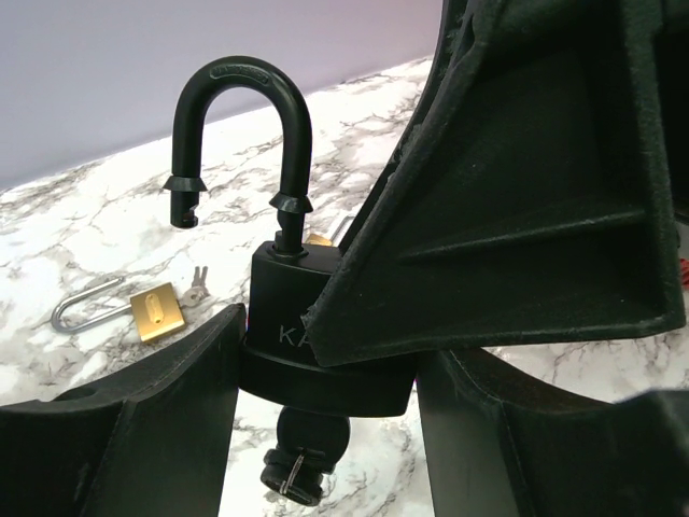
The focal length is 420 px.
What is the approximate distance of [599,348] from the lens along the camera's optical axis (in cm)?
45.1

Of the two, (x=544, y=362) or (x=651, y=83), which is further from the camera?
(x=544, y=362)

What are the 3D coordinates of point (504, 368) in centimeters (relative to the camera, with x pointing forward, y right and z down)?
(9.1, 3.4, 2.3)

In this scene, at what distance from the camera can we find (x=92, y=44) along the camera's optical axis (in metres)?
0.470

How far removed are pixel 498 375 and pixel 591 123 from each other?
2.09 inches

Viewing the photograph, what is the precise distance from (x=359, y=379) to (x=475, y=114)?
3.18 inches

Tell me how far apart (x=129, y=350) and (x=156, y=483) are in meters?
0.404

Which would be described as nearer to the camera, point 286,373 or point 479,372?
point 479,372

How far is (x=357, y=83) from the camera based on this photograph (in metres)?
0.674

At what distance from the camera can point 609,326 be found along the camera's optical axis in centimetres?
8.3

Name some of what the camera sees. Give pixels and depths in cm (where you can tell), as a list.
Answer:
- open silver shackle (57, 315): 44.8 cm
- rounded black shackle (295, 135): 11.6 cm
- wire ring (293, 472)

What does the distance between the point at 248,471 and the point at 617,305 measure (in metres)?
0.373

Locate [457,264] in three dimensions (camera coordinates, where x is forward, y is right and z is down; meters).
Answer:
(0.095, 0.025, 0.000)

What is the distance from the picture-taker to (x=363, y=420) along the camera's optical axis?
0.405 meters

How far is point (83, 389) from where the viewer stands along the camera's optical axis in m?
0.080

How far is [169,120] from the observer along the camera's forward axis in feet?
1.925

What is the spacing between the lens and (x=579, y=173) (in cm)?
8.5

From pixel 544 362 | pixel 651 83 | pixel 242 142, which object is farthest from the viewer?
pixel 242 142
